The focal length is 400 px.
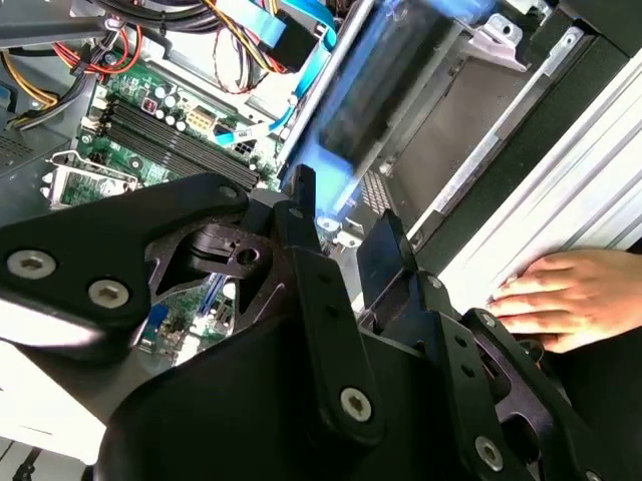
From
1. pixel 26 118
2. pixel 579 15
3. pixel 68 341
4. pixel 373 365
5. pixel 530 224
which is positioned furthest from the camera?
pixel 530 224

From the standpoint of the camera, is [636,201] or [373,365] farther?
[636,201]

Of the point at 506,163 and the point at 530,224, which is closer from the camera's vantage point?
the point at 506,163

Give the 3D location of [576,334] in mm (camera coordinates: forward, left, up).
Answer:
(389, -254, -95)

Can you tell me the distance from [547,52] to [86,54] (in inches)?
11.03

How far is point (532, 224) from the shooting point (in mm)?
396

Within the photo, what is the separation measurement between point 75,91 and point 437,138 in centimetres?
28.3

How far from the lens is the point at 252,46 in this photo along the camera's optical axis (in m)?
0.25

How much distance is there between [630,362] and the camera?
1.660 ft

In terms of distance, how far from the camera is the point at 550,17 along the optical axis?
6.27 inches

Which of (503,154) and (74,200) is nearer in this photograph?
(503,154)

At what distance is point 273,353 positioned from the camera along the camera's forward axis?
2.97 inches

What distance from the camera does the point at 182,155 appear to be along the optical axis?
340mm

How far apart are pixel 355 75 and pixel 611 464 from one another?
168mm

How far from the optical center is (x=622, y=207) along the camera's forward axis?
383mm

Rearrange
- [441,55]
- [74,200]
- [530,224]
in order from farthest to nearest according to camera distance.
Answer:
[530,224]
[74,200]
[441,55]

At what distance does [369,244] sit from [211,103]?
0.759 feet

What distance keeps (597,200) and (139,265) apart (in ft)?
1.42

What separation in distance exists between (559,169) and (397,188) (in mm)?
168

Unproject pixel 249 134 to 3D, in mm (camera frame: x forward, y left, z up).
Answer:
(285, 51, 75)

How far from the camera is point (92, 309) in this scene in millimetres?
62

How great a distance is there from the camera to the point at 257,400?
66 mm

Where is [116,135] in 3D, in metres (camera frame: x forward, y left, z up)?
(0.329, 0.169, 0.086)
